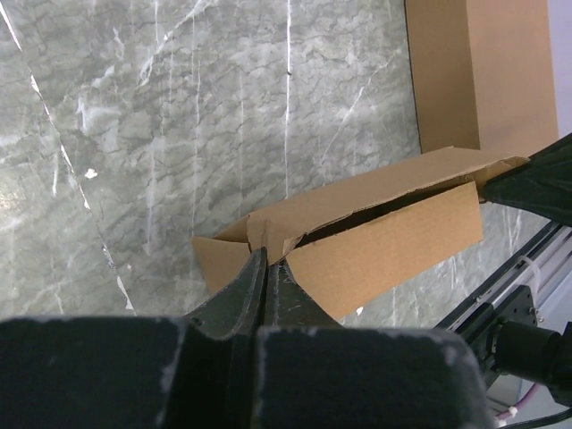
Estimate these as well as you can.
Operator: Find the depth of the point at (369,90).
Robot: 33.6 cm
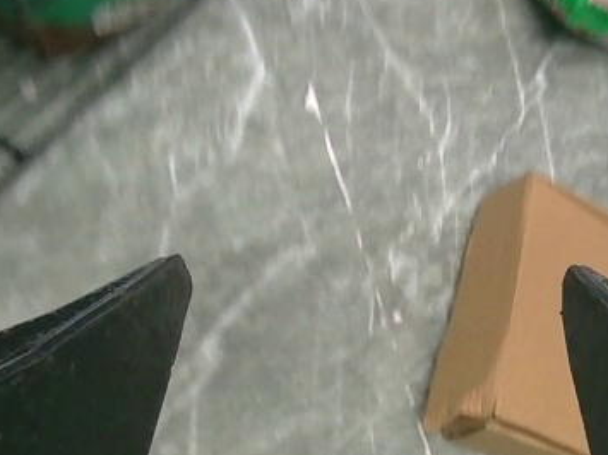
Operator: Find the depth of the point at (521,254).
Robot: 41.3 cm
